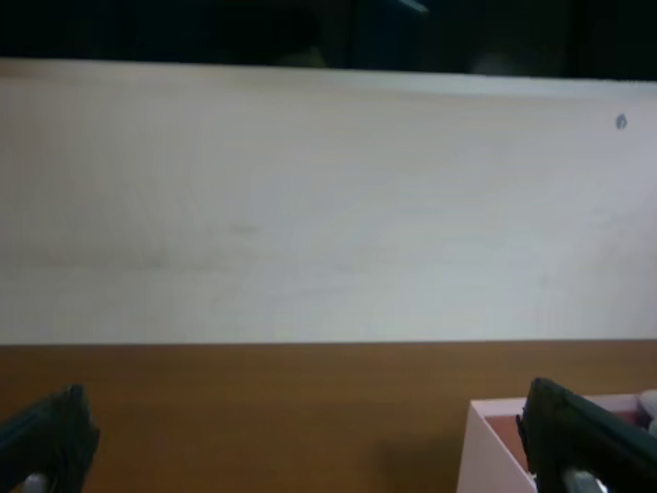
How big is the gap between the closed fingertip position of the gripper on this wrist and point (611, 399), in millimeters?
396

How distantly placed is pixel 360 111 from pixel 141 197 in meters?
0.315

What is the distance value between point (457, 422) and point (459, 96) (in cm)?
41.5

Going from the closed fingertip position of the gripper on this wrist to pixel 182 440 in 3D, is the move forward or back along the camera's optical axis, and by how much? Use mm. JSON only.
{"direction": "forward", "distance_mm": 345}

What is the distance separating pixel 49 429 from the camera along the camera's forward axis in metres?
0.077

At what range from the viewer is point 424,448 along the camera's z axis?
447 millimetres

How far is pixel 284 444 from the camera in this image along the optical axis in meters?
0.441

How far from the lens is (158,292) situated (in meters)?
0.620

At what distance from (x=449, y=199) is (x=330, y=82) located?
0.759 ft

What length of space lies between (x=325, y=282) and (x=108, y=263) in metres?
0.303

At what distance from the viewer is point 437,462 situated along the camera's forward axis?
1.405 feet

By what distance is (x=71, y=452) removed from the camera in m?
0.084

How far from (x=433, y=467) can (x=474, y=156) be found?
0.408 m

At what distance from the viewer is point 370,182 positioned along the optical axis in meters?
0.620

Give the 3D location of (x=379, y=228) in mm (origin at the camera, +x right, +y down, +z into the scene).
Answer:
(72, -26, 637)

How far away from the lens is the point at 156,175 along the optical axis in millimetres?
583

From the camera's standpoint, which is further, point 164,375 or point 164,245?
point 164,245

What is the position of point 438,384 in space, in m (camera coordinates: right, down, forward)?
(0.140, 0.175, 0.569)

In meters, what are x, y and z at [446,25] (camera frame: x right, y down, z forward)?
(0.163, -0.306, 0.619)

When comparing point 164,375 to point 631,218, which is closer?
point 164,375

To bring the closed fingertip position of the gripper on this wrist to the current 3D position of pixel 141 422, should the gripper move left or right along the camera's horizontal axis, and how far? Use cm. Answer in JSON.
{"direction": "left", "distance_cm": 19.5}

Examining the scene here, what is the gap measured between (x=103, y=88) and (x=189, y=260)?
24.7 centimetres

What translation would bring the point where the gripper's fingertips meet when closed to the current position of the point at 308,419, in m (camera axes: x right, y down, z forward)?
(-0.018, 0.155, 0.388)

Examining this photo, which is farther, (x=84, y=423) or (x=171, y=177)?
(x=171, y=177)

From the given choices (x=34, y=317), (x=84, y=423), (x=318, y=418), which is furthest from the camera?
(x=34, y=317)

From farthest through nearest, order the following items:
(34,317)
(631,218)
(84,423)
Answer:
(631,218) > (34,317) > (84,423)

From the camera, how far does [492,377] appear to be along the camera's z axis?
1.939 feet
